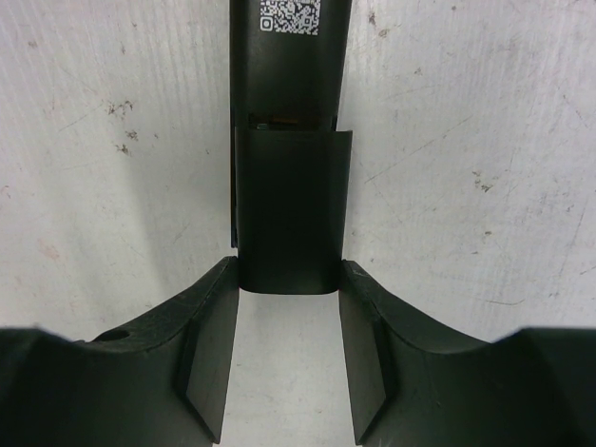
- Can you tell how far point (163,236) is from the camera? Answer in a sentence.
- Seen from the camera, point (163,236) lies at a depth of 6.7 in.
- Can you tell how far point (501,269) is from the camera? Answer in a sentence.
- Seen from the camera, point (501,269) lies at a depth of 7.2 in.
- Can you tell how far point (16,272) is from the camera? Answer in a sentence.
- Seen from the camera, point (16,272) lies at a depth of 7.1 in.
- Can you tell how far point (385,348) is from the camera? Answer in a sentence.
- Seen from the camera, point (385,348) lies at a depth of 3.0 in.
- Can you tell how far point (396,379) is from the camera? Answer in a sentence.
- Seen from the camera, point (396,379) lies at a depth of 2.7 in.
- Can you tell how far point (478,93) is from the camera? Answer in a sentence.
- Seen from the camera, point (478,93) lies at a depth of 5.6 in.
